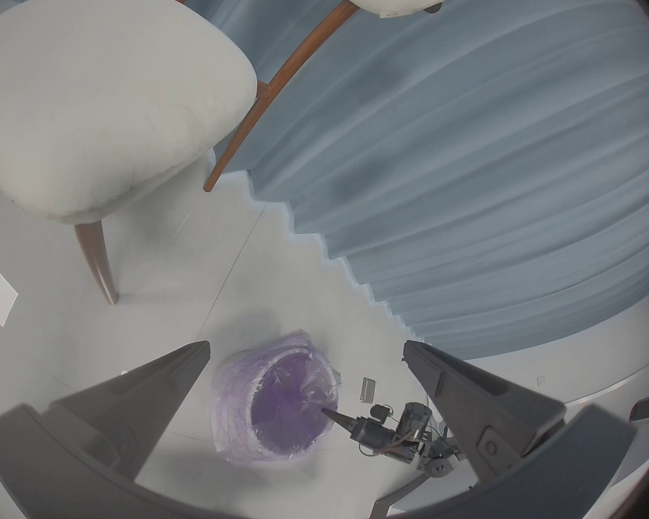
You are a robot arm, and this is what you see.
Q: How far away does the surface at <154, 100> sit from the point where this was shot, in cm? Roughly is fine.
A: I'd say 10 centimetres.
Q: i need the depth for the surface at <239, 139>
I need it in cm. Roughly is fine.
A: Somewhere near 41 centimetres.
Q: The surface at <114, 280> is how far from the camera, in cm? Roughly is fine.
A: Approximately 33 centimetres.
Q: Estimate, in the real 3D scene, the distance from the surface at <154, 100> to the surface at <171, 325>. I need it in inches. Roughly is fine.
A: About 19 inches, straight-line.
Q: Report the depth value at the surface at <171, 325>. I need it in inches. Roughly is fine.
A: I'd say 16 inches.
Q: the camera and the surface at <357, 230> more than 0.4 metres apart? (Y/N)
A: Y
